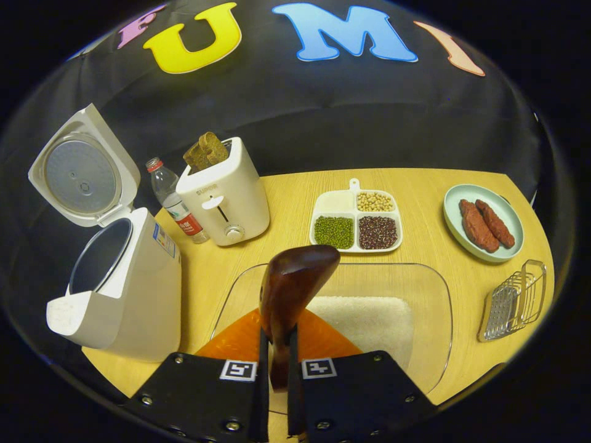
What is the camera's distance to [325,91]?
397mm

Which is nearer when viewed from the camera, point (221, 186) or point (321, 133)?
point (221, 186)

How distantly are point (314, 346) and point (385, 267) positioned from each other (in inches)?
8.35

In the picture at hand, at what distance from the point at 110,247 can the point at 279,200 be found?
1.165 ft

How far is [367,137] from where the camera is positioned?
47.5 centimetres

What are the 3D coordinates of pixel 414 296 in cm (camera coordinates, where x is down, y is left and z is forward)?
(11.3, -16.4, 21.4)

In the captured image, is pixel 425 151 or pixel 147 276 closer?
pixel 147 276

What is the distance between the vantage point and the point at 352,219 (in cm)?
33.5

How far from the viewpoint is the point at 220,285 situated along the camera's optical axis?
0.299 meters

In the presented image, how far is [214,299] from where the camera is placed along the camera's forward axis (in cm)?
27.8

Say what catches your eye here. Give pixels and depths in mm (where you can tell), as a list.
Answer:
- metal wire holder (514, 301)
- cooker (134, 301): 148 mm
- clear container (429, 288)
- water bottle (170, 200)
- dark wooden spoon (292, 279): 71 mm
- white toaster (223, 194): 270 mm

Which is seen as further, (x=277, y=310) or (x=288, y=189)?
(x=288, y=189)

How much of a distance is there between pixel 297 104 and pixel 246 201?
1.145ft

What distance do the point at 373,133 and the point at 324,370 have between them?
0.565 m

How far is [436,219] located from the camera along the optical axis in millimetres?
298

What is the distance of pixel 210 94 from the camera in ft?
1.311

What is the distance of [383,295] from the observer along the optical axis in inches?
8.94

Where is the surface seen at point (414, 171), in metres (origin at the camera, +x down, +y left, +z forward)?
(-0.141, -0.300, 0.415)
